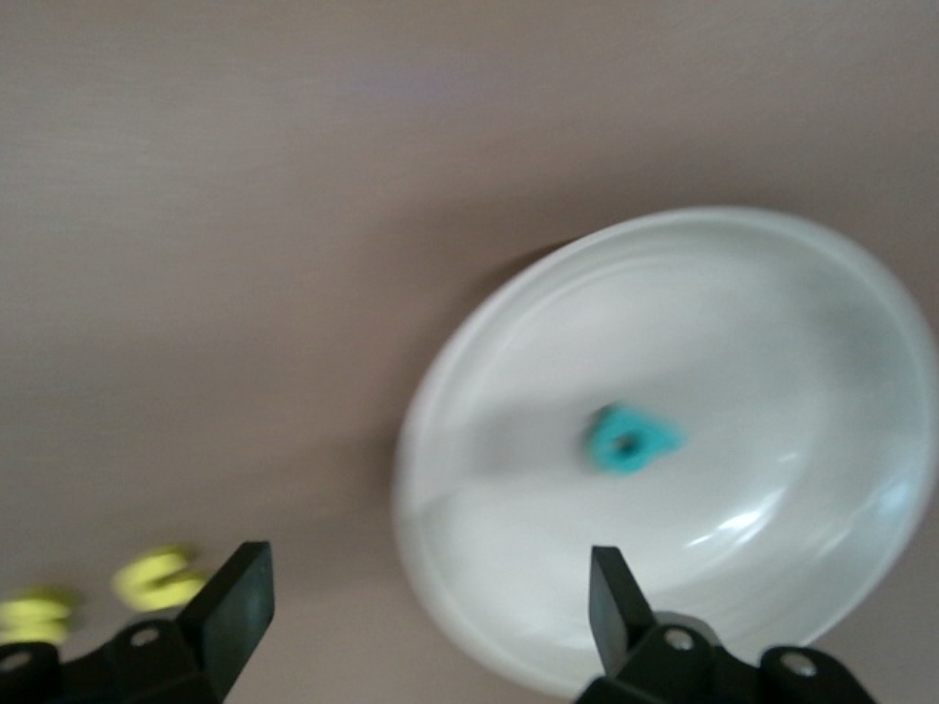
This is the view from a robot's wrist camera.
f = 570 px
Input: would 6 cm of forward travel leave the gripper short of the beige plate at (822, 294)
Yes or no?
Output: no
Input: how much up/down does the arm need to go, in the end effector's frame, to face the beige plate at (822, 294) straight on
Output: up 7.6 cm
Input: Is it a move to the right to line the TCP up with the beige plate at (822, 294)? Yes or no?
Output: yes
